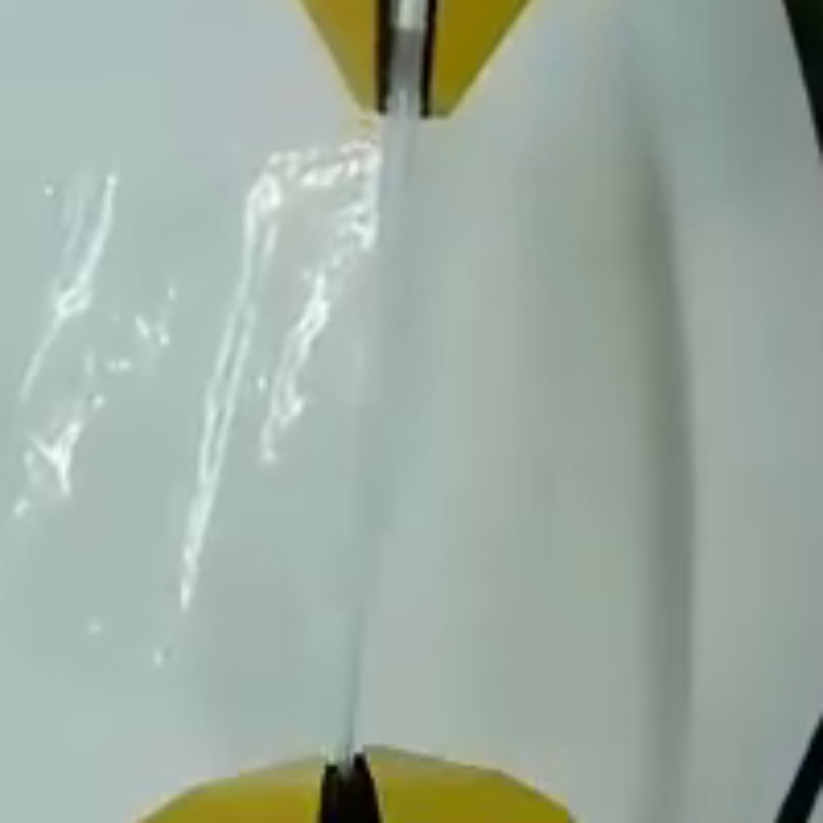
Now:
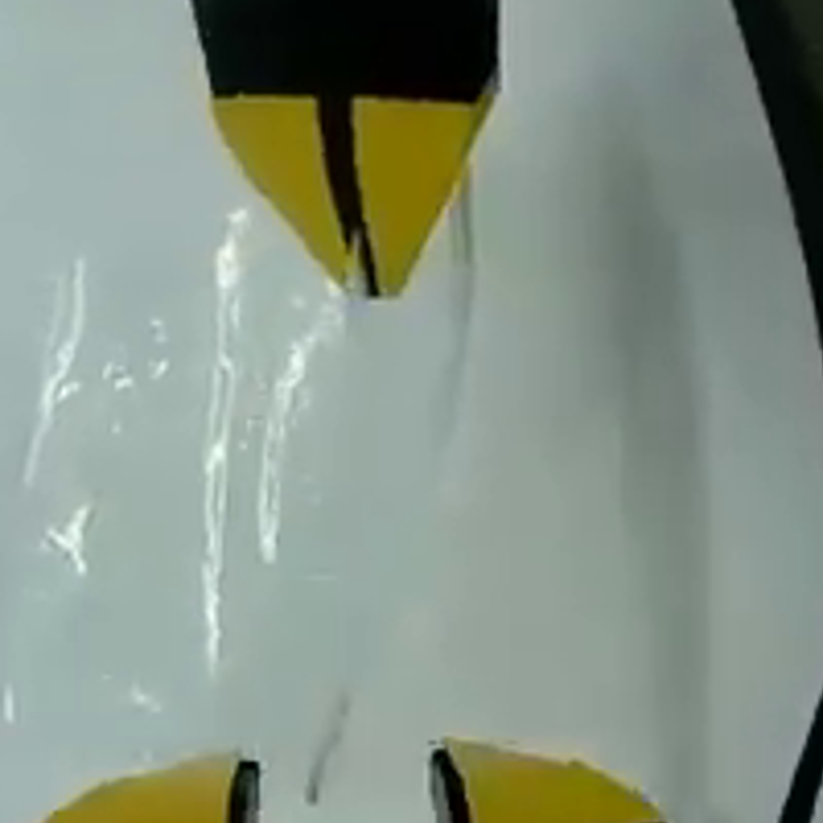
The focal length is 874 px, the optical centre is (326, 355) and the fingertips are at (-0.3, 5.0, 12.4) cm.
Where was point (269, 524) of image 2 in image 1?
[270, 457]
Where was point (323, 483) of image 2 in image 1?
[331, 424]
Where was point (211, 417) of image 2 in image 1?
[219, 370]
